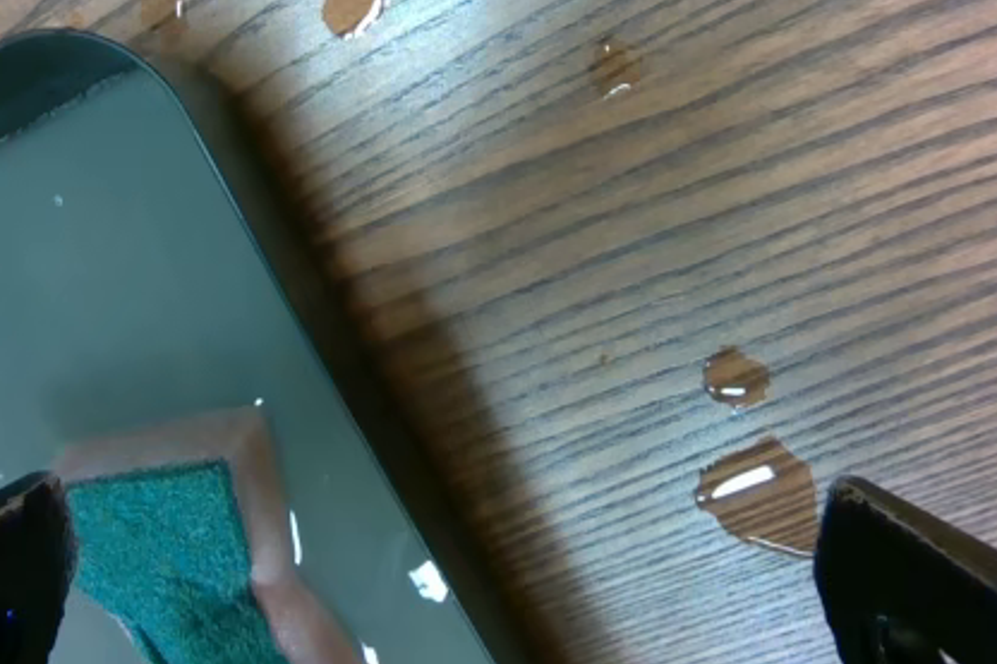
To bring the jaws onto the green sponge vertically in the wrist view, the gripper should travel 3.0 inches down.
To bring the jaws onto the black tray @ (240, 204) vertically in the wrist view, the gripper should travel 0.5 inches up.
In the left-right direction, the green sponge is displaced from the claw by 2.7 inches left.
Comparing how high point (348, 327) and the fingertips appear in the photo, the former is higher.
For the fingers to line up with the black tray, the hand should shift 1.6 inches left.
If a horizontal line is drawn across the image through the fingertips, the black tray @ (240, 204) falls above it.
